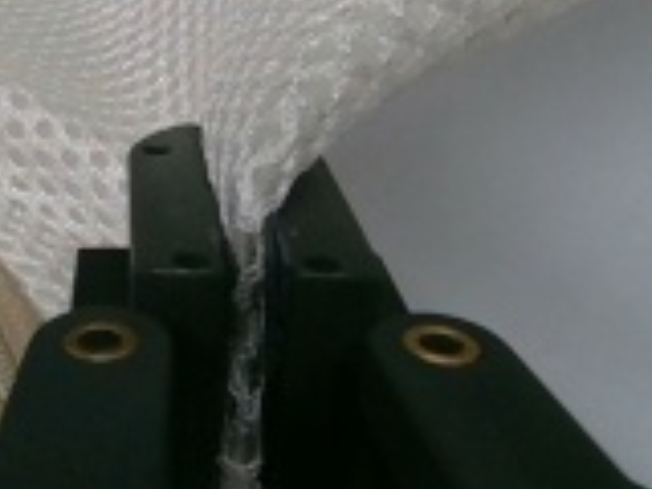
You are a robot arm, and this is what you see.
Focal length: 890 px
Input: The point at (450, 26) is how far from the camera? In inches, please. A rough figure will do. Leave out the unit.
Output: 4
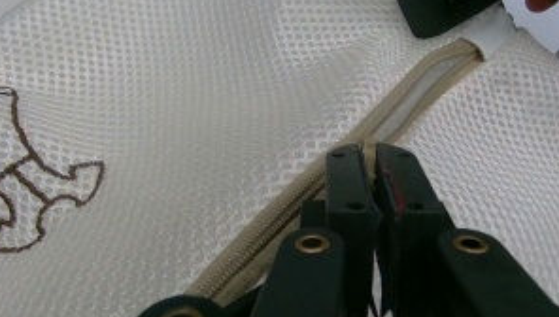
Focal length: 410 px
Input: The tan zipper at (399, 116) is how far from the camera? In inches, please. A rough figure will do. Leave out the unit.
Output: 6
